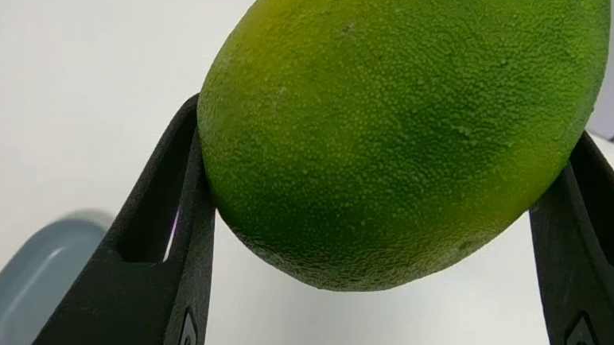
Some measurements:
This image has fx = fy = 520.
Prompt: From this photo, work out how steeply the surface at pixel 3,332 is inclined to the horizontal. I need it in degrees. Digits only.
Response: 13

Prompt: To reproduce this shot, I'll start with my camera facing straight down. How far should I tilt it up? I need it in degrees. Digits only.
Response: 21

